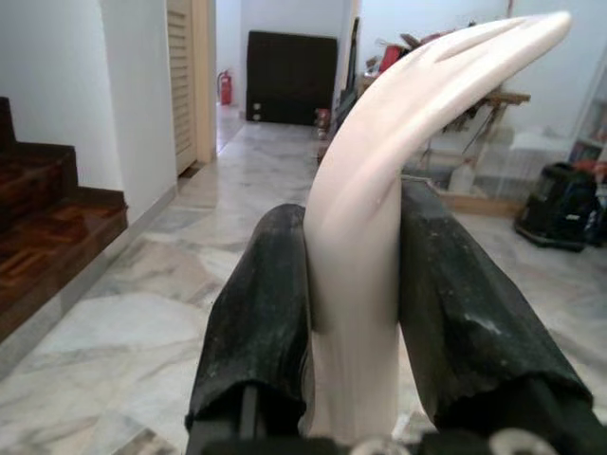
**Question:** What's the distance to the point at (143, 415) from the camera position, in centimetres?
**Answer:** Depth: 96.7 centimetres.

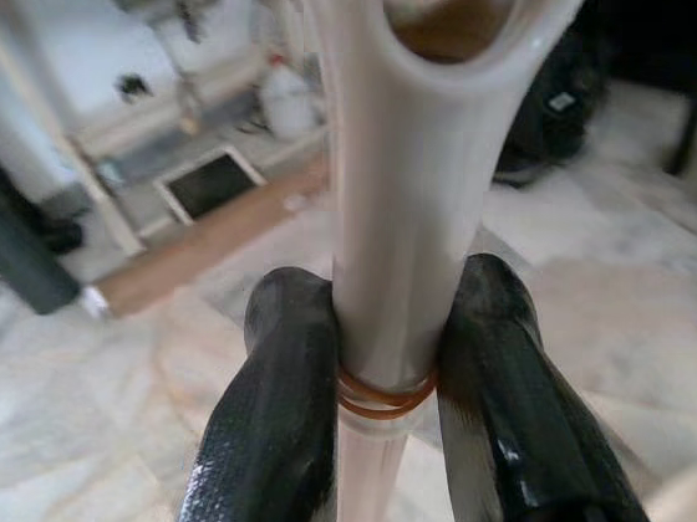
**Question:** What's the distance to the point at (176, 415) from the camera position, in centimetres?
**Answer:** Depth: 98.6 centimetres.

